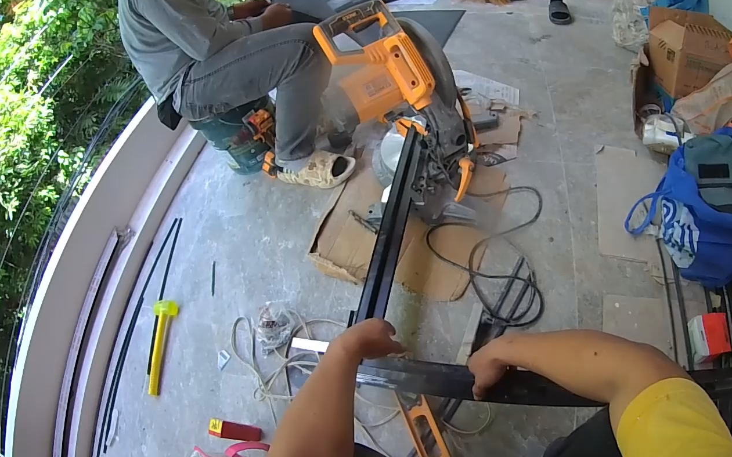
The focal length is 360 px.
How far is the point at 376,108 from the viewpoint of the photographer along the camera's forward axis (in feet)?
2.264

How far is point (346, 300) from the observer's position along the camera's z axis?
0.864 meters

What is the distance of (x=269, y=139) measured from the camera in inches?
43.63

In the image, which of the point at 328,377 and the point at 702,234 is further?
the point at 702,234

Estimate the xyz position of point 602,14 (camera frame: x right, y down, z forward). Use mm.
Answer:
(1168, -1146, 1292)

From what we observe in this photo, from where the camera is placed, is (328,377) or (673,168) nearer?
(328,377)

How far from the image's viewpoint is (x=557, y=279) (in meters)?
0.724

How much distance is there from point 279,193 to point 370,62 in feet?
2.036

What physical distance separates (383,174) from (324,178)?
0.618 ft

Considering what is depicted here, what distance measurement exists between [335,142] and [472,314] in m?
0.746

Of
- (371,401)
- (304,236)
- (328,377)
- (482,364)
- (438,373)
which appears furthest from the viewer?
(304,236)

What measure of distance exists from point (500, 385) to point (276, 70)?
2.733 feet

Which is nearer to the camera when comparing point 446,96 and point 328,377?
point 328,377

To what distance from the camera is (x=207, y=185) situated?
130.0 centimetres

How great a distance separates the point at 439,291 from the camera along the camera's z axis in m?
0.800

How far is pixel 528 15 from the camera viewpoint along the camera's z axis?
1417 millimetres

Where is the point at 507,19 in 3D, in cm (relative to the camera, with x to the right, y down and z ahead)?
(66.2, -104.9, 144.0)

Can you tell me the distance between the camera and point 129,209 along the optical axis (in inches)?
49.21

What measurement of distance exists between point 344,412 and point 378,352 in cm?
15.4

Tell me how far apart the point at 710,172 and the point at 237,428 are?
120.8 cm

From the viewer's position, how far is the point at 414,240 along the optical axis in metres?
0.885

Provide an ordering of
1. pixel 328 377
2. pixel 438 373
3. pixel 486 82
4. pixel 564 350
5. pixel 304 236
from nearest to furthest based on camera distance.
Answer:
pixel 564 350, pixel 328 377, pixel 438 373, pixel 304 236, pixel 486 82

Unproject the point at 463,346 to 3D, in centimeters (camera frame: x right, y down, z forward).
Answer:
(19.2, 23.7, 66.7)
